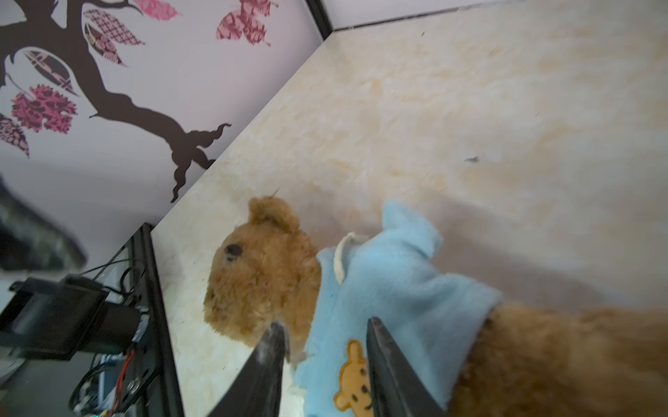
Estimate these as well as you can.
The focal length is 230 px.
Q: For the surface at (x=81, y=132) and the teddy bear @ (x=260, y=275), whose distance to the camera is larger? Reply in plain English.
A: The surface at (x=81, y=132) is further.
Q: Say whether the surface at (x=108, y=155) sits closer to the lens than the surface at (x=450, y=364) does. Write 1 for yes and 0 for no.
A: 0
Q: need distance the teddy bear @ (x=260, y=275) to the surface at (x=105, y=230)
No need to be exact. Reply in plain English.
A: Looks like 617 millimetres.
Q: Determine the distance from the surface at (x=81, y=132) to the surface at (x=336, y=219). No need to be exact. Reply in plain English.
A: It's about 573 millimetres.
